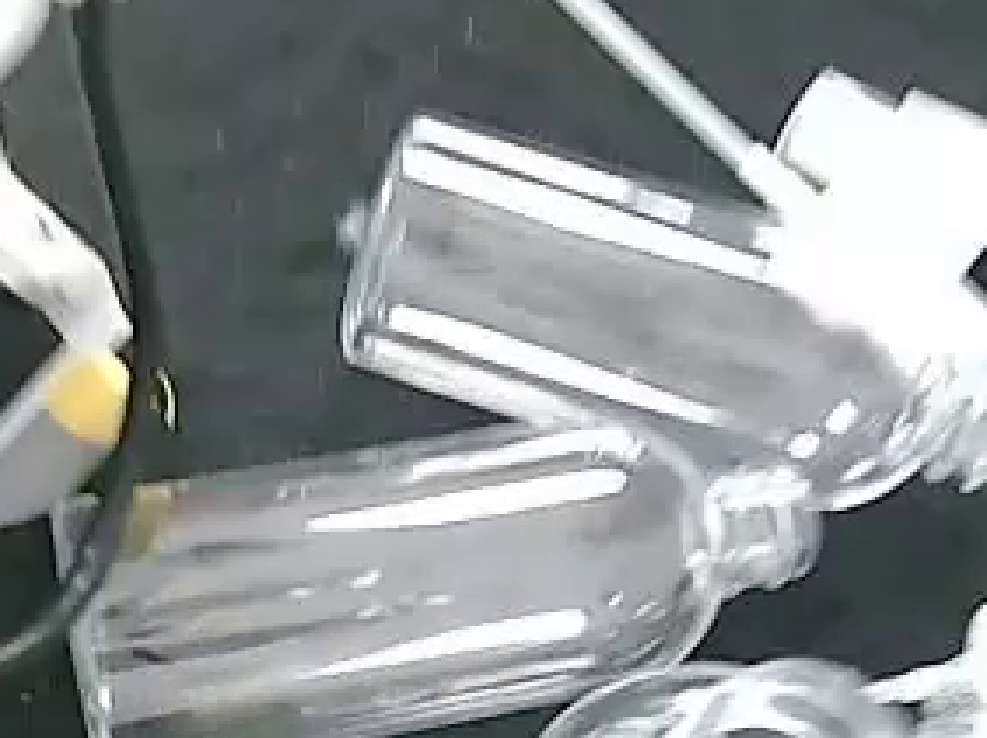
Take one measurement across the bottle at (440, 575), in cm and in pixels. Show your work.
Physical span ≈ 4.2 cm
Endpoints: (416, 443), (467, 718)
Apparent span = √((467 - 416)² + (718 - 443)²) = 280 px
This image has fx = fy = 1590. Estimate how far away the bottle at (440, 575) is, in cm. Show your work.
Distance from the camera = focal length · physical span / apparent span = 1590 · 4.2 / 280 = 23.9 cm
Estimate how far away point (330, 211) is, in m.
0.28
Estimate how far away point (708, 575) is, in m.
0.23
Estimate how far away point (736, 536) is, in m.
0.23
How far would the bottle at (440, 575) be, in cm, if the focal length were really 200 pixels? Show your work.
Distance from the camera = focal length · physical span / apparent span = 200 · 4.2 / 280 = 3.0 cm
